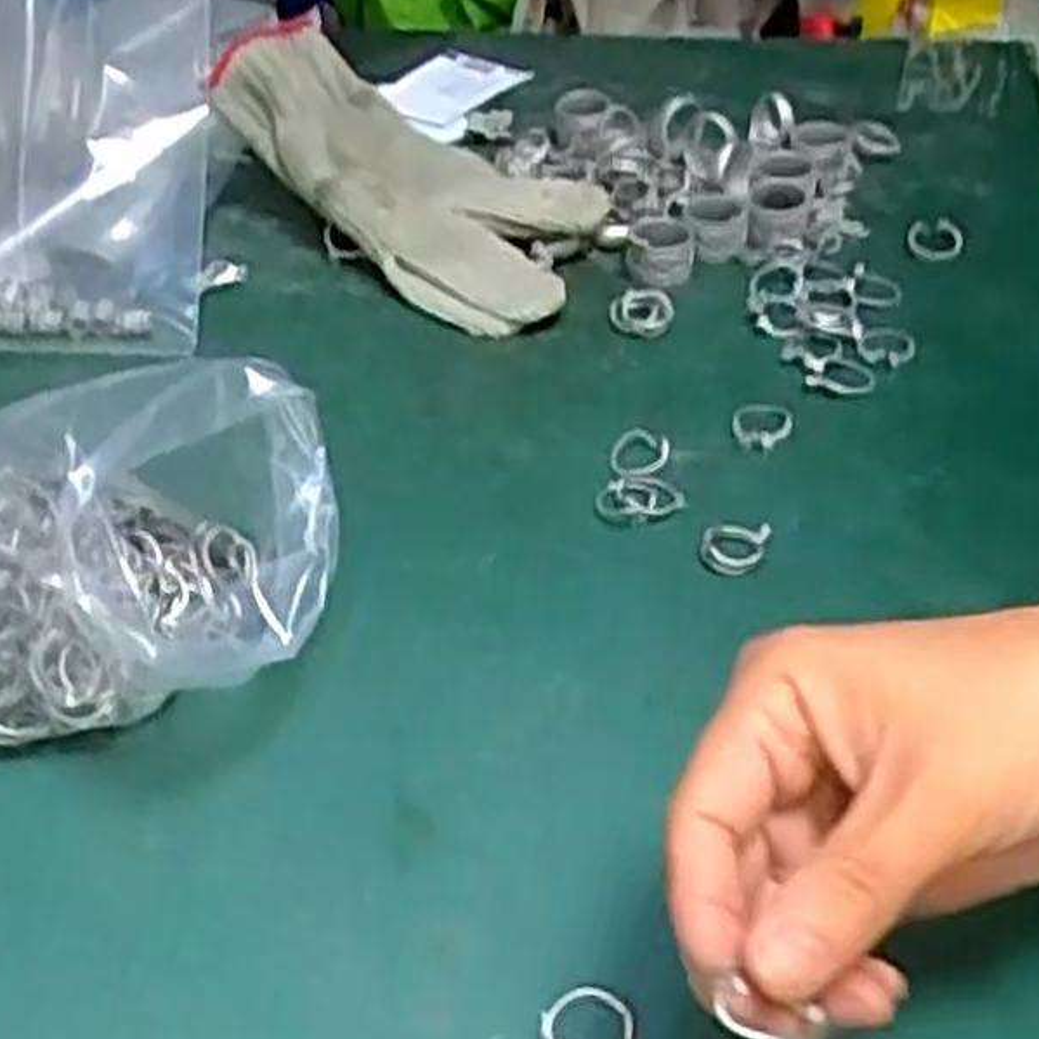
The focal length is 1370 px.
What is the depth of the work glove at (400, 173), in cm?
58.8
